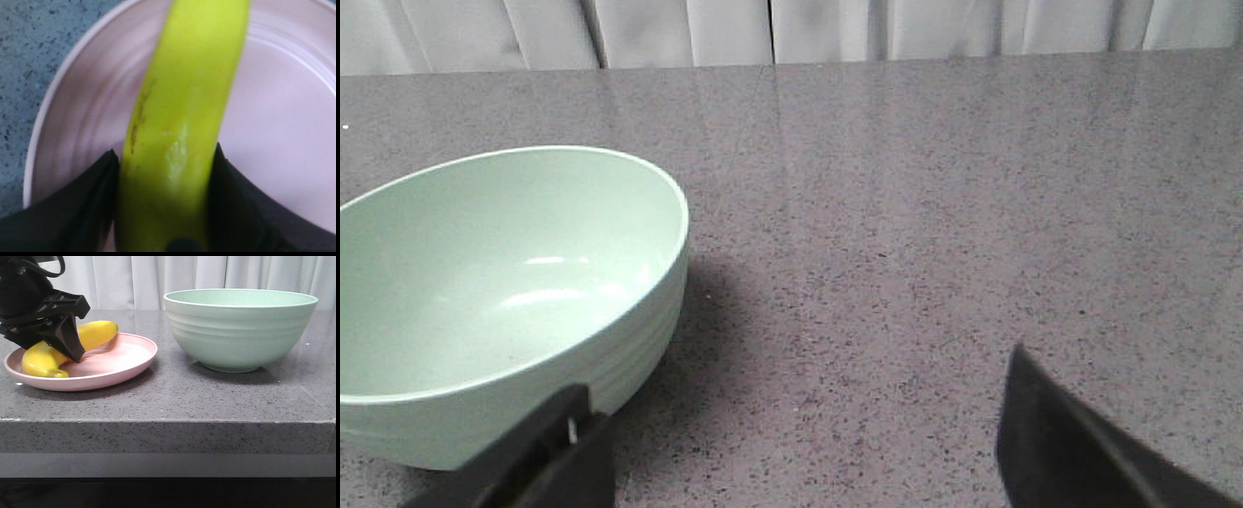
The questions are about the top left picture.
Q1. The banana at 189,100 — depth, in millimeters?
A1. 108 millimeters

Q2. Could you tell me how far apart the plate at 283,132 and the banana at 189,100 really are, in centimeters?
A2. 7.0 centimeters

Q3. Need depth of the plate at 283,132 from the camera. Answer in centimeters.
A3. 14.7 centimeters

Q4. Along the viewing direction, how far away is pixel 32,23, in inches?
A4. 5.7 inches

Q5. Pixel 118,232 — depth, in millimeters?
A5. 105 millimeters

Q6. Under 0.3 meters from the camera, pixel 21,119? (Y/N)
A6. Y

